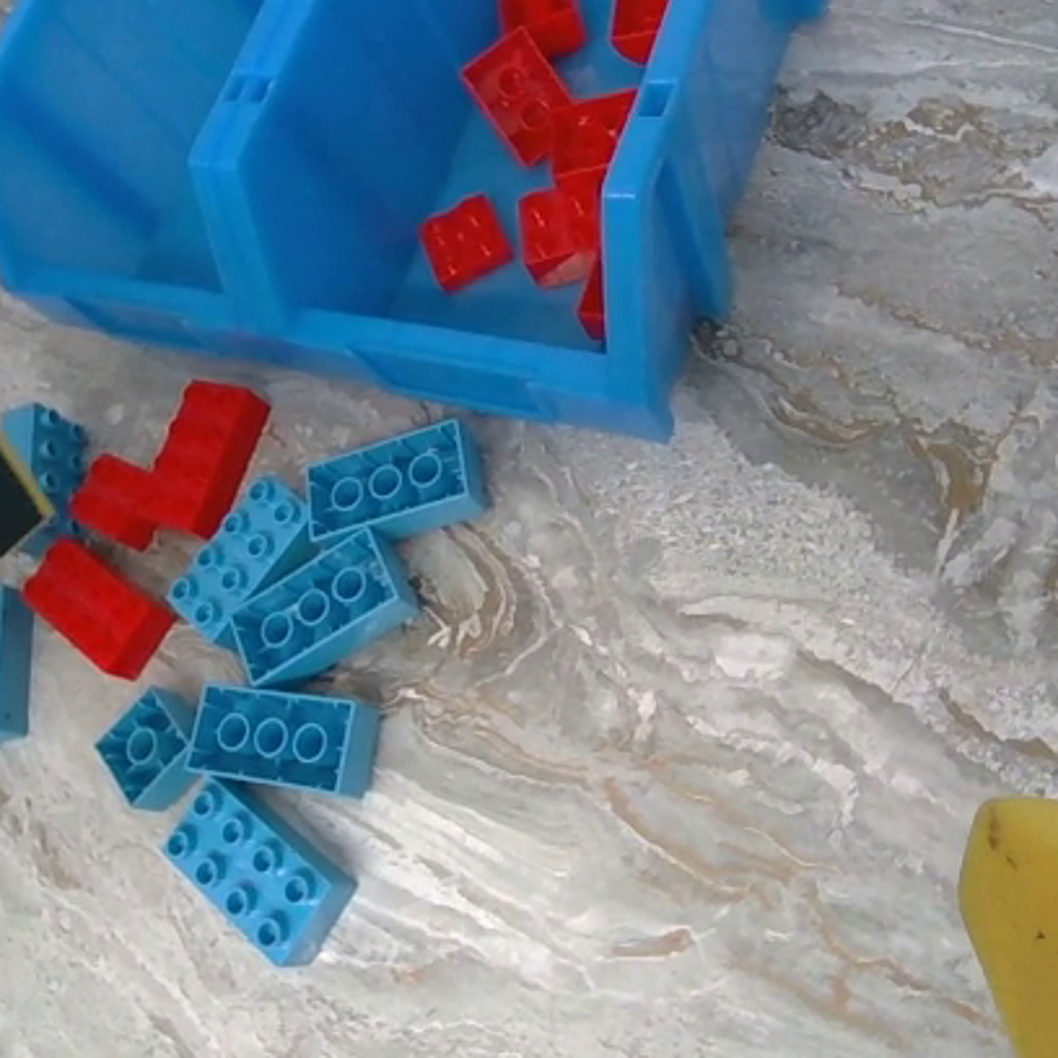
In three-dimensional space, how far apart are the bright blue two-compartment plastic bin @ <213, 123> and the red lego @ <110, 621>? Roughly 20 centimetres in a straight line.
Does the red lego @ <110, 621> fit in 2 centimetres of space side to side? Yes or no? no
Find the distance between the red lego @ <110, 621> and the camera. Roughly 40 centimetres from the viewpoint.
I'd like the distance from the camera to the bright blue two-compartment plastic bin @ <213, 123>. That's 34 centimetres.
